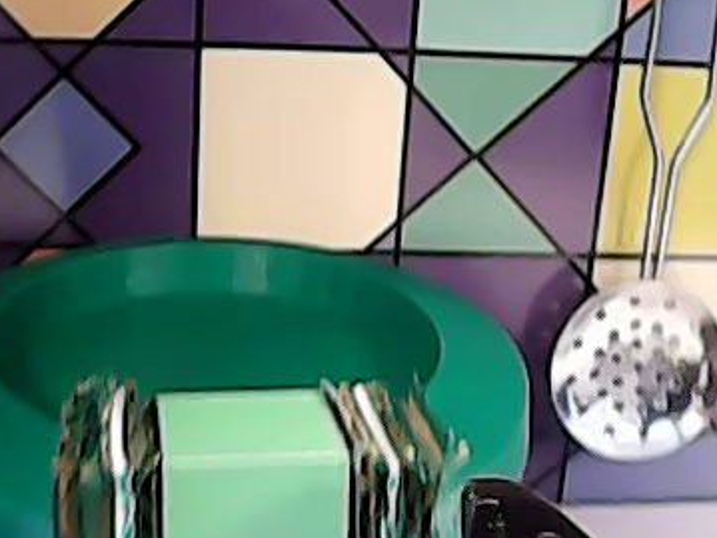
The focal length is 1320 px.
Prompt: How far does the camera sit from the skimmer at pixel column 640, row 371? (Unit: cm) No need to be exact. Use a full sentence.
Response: The skimmer at pixel column 640, row 371 has a depth from the camera of 33 centimeters.

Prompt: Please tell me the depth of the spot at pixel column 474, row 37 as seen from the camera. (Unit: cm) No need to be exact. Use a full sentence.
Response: The spot at pixel column 474, row 37 appears at a camera distance of 31 centimeters.

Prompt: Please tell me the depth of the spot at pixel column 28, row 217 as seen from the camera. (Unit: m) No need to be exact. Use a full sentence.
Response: The camera sees the spot at pixel column 28, row 217 at a depth of 0.32 meters.

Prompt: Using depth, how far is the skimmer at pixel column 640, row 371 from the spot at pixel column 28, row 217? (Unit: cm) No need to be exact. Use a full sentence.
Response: From the skimmer at pixel column 640, row 371 to the spot at pixel column 28, row 217 it is 16 centimeters.

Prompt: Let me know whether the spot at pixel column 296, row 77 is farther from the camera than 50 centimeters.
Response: Nope.

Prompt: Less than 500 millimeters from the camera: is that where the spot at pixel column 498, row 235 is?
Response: Yep.

